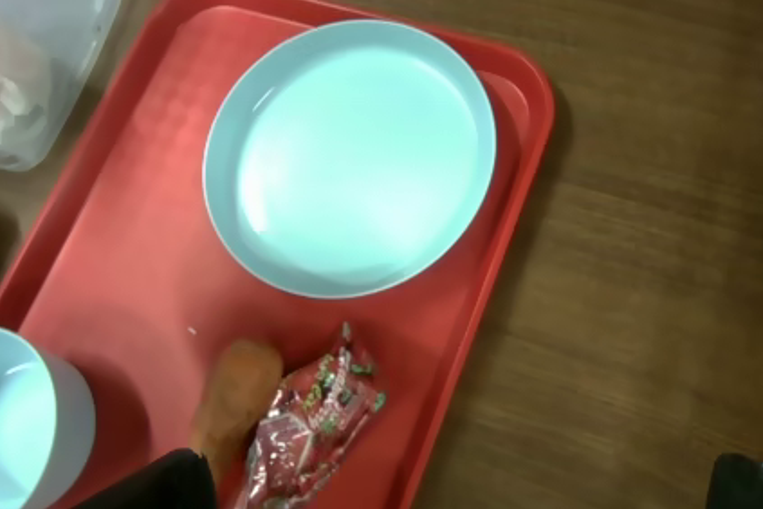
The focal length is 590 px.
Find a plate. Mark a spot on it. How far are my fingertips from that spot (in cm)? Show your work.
Where the fingertips would meet: at (454, 480), depth ≈ 9.5 cm
Plate: at (350, 147), depth ≈ 37.8 cm
Forward = object depth - fingertip depth = 37.8 - 9.5 = 28.3 cm
Right of the fingertips ≈ -6.8 cm
Down from the fingertips ≈ -11.1 cm
Distance = √(forward² + right² + down²) = √(28.3² + (-6.8)² + (-11.1)²) = 31.2 cm
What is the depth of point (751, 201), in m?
0.342
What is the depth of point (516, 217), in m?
0.340
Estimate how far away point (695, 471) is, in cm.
30.8
